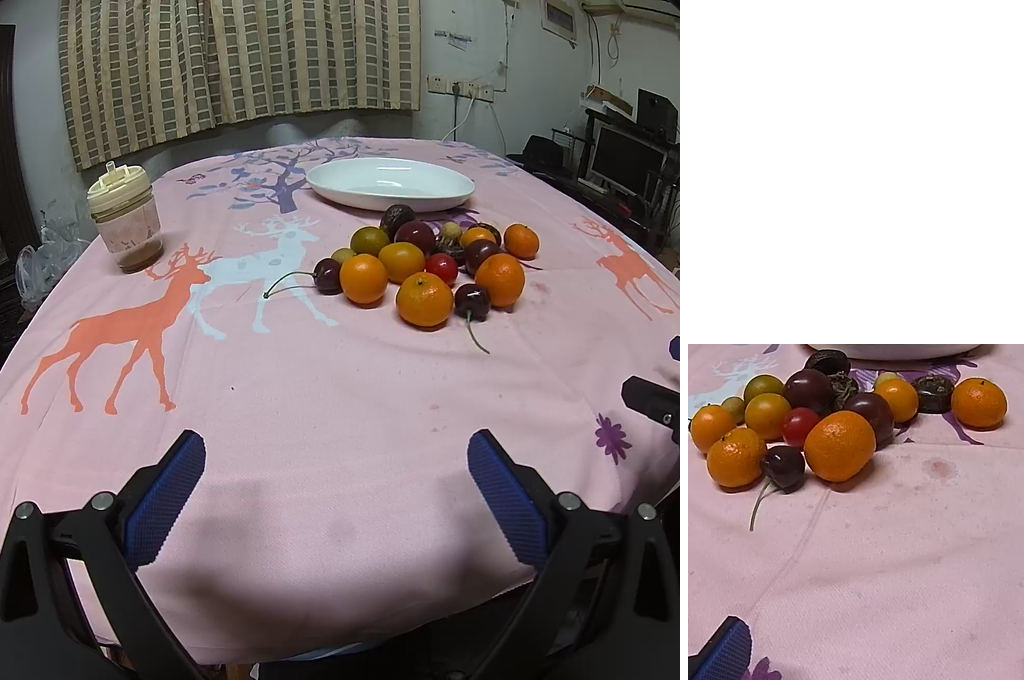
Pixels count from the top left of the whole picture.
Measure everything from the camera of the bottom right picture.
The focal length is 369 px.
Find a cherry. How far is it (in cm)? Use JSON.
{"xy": [783, 466], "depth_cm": 21.3}
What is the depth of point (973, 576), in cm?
16.6
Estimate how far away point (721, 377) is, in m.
0.379
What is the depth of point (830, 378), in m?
0.302
